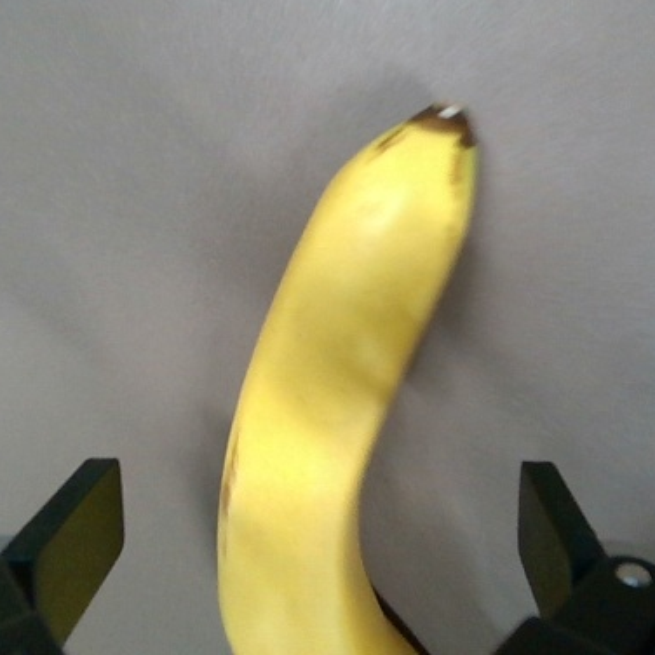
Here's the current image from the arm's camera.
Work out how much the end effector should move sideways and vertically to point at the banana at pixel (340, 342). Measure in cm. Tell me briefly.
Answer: Shift 0.5cm right and 4.1cm up.
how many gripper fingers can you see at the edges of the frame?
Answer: two fingers
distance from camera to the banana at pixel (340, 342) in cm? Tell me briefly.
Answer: The depth is 15.4cm.
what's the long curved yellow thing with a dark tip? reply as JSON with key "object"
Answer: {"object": "banana"}
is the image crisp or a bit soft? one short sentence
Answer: It's a bit soft, with little fine detail on the surfaces.
